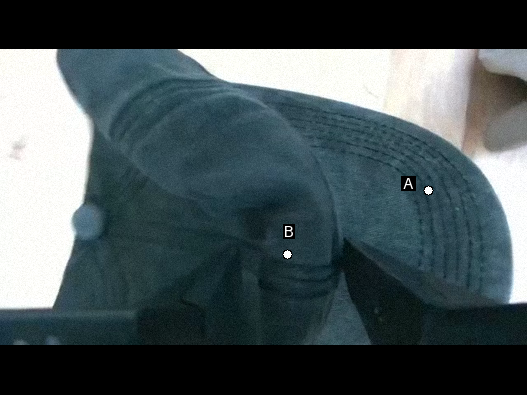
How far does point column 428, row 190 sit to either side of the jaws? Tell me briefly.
About 0.061 m to the right, I think.
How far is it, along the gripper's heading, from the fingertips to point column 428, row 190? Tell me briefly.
0.014 m in the pointing direction.
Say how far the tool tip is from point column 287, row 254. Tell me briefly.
0.016 m.
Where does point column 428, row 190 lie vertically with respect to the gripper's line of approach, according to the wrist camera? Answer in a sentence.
Moving 0.020 m up aligns it.
